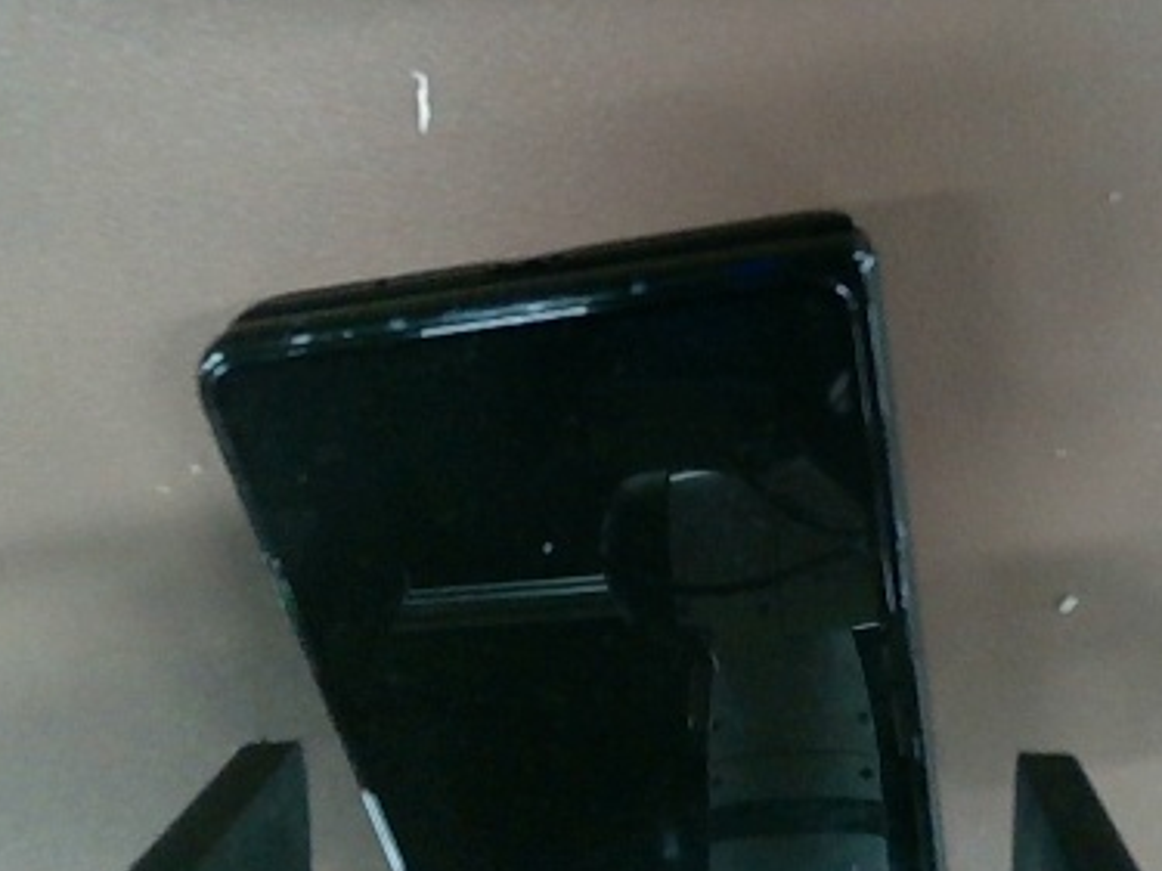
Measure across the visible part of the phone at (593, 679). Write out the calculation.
Actual size: about 7.1 cm
Endpoints: (329, 709), (914, 643)
Size in the image = sqrt((914 - 329)^2 + (709 - 643)^2) = 589 px
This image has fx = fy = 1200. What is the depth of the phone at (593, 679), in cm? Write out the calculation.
Distance = focal length * actual size / size in the image = 1200 * 7.1 / 589 = 14.5 cm
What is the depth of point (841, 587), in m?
0.137
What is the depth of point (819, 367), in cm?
12.5
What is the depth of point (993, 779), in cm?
16.8
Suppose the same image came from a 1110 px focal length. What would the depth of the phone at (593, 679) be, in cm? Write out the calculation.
Distance = focal length * actual size / size in the image = 1110 * 7.1 / 589 = 13.4 cm
